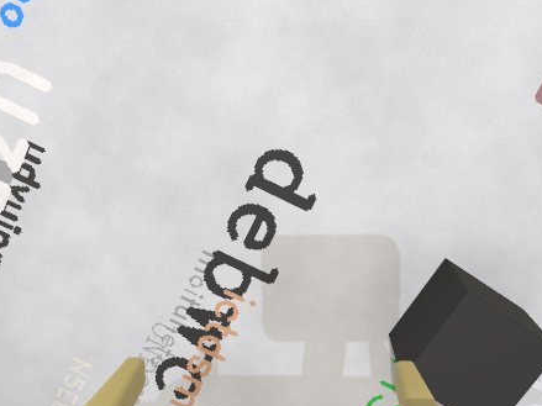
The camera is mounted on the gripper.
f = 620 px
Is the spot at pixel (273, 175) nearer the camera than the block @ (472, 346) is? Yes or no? no
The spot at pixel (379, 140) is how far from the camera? Around 278 millimetres.
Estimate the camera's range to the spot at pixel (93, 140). Around 287 millimetres.
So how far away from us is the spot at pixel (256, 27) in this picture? I'd estimate 271 millimetres.
